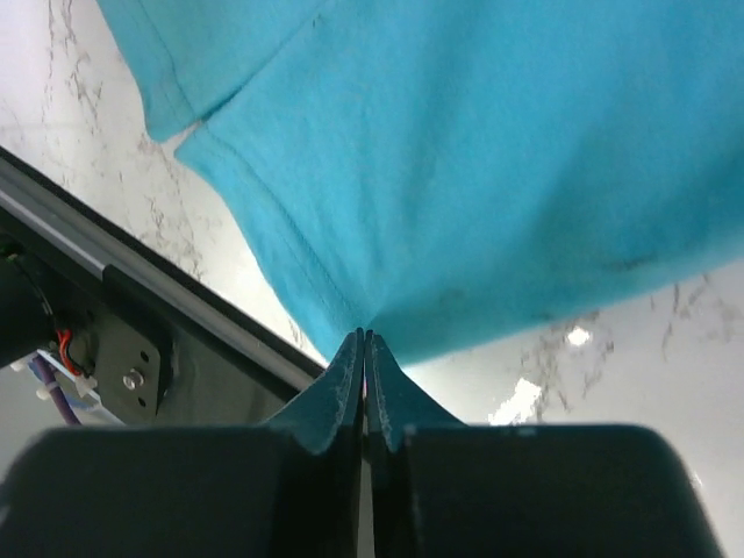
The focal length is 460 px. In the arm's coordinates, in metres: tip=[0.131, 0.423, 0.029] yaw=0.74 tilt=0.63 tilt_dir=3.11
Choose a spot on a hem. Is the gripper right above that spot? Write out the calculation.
Hem: pixel (363, 316)
Where the gripper would land: (379, 326)
Gap right in the picture ≈ -0.006 m
Gap up in the picture ≈ 0.002 m
Picture right, in the arm's axes = (cos(yaw), sin(yaw)) = (cos(0.74), sin(0.74)) = (0.738, 0.674)
Picture up, in the arm's axes = (-sin(yaw), cos(yaw)) = (-0.674, 0.738)
Move = gap right × picture right + gap up × picture up = -0.006 × (0.738, 0.674) + 0.002 × (-0.674, 0.738) = (-0.006, -0.003) m
Goal = tip + move = (0.131, 0.423) + (-0.006, -0.003) = (0.125, 0.420) m
Distance to move = √((-0.006)² + (-0.003)²) = 0.007 m
Lined up (within 0.02 m)? 0.007 < 0.02, so yes
